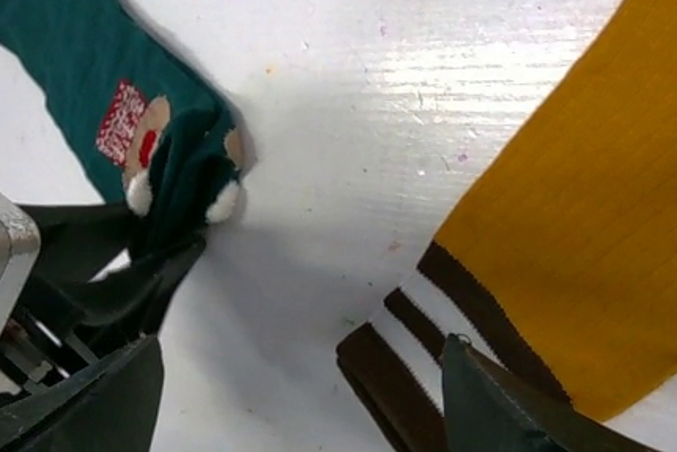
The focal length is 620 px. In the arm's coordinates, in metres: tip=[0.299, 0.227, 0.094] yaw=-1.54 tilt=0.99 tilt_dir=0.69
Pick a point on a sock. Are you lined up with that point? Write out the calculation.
Sock: at (640, 221)
Spot straight below the gripper: (462, 307)
Gap right in the picture ≈ 0.052 m
Gap up in the picture ≈ 0.030 m
Picture right, in the arm's axes = (cos(yaw), sin(yaw)) = (cos(-1.54), sin(-1.54)) = (0.031, -1.000)
Picture up, in the arm's axes = (-sin(yaw), cos(yaw)) = (1.000, 0.031)
Move = gap right · picture right + gap up · picture up = 0.052 · (0.031, -1.000) + 0.030 · (1.000, 0.031) = (0.032, -0.051) m
Target = tip + move = (0.299, 0.227) + (0.032, -0.051) = (0.331, 0.176) m
Distance to move = √(0.032² + (-0.051)²) = 0.060 m
Lined up (within 0.02 m)? 0.060 ≥ 0.02, so no
